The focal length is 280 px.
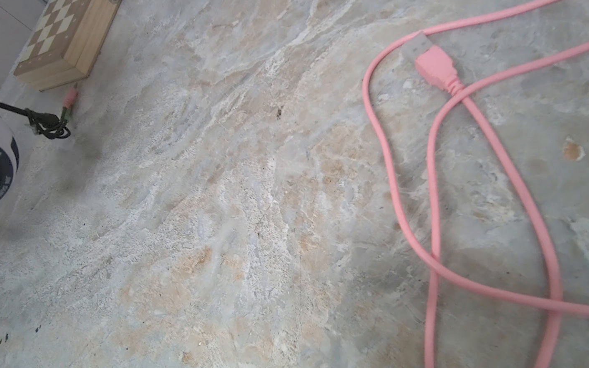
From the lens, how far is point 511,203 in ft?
0.427

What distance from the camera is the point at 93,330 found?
220 mm

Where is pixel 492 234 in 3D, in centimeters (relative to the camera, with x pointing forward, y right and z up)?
(12.8, 9.7, -2.3)

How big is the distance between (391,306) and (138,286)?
7.50 inches

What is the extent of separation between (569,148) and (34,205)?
18.73 inches

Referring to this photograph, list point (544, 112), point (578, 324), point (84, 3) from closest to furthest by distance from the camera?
point (578, 324) → point (544, 112) → point (84, 3)

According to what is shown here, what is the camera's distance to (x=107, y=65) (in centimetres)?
39.3

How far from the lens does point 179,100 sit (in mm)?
292

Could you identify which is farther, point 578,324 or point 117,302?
point 117,302

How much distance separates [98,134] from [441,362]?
37.9 centimetres

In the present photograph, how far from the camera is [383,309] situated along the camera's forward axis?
135mm

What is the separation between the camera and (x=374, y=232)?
15.4 cm

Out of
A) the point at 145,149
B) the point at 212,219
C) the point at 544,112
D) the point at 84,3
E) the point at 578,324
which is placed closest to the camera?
the point at 578,324

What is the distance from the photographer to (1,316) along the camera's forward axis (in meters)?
0.283

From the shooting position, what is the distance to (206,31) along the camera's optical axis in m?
0.319

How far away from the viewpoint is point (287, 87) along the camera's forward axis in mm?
233

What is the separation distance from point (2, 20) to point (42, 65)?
0.326 metres

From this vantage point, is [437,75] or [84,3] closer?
[437,75]

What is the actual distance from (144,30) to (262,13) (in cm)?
18.1

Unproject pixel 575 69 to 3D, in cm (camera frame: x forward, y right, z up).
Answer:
(14.4, 14.5, 5.4)

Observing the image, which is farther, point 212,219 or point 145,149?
point 145,149

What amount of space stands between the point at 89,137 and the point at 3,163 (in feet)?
0.339

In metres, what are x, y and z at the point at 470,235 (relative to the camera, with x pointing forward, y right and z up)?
(0.132, 0.088, -0.025)
